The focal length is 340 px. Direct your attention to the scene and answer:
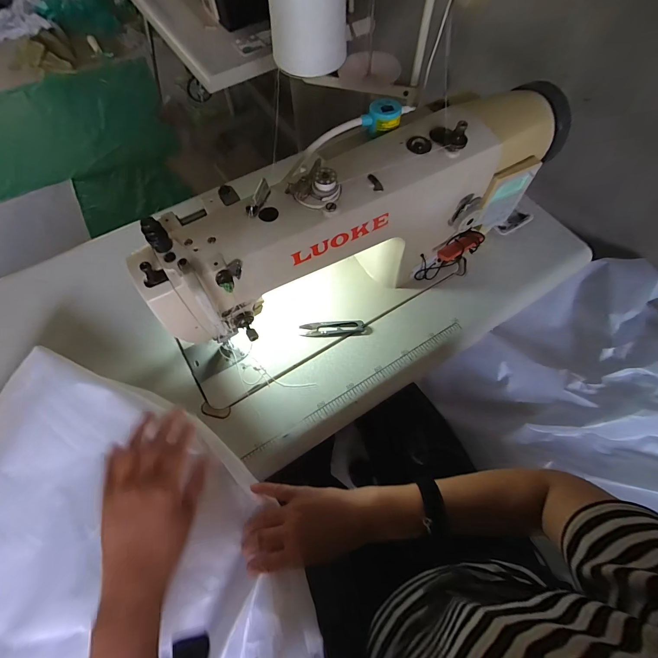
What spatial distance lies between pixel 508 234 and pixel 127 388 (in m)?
0.673

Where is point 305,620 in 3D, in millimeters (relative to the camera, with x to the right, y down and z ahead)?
(-25, 310, 359)

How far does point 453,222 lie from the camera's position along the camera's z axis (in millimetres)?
476

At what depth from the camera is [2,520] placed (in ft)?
1.330

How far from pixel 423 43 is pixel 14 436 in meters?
0.907

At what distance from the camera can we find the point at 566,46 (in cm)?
71.1

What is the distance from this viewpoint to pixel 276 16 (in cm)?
63.6

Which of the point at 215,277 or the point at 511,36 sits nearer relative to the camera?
the point at 215,277

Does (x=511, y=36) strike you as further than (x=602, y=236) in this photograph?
No

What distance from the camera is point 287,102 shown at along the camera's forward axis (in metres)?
1.234

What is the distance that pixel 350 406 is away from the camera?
0.495 meters

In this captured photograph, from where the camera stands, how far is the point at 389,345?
535 mm

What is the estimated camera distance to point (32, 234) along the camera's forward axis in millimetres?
1679

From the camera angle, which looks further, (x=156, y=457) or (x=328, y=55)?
(x=328, y=55)

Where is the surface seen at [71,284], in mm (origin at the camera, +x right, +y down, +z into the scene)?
(-452, -78, 592)

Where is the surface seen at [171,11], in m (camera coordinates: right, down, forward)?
(-0.551, -1.114, 1.182)

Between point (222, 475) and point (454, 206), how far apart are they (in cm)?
47.7

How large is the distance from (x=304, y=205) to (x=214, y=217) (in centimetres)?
9.7

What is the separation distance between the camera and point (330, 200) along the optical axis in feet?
1.194

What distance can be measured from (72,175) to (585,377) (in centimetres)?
237.5

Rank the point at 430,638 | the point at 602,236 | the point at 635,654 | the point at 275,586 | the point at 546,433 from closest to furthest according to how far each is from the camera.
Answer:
the point at 635,654
the point at 430,638
the point at 275,586
the point at 546,433
the point at 602,236

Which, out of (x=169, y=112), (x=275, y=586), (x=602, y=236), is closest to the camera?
(x=275, y=586)

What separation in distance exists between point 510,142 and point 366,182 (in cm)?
21.1
